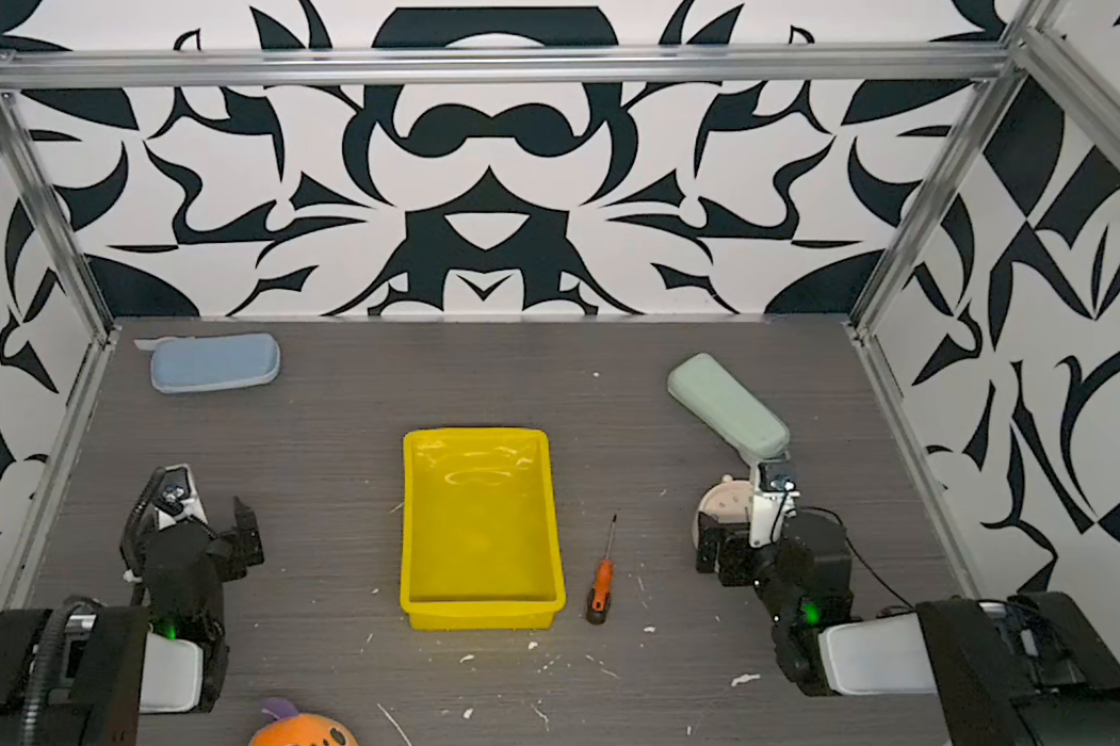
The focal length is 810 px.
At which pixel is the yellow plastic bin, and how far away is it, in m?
(481, 549), 0.992 m
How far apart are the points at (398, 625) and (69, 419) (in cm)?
61.7
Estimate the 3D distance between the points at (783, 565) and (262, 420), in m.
0.70
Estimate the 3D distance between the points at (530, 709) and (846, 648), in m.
0.34
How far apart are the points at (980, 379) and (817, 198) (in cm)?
31.7
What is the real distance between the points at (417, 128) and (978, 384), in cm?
78.1
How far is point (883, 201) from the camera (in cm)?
113.0
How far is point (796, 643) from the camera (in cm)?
73.1
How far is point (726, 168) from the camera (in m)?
1.09
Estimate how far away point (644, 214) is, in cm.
115.0
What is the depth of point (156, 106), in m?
1.01
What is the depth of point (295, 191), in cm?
111.0
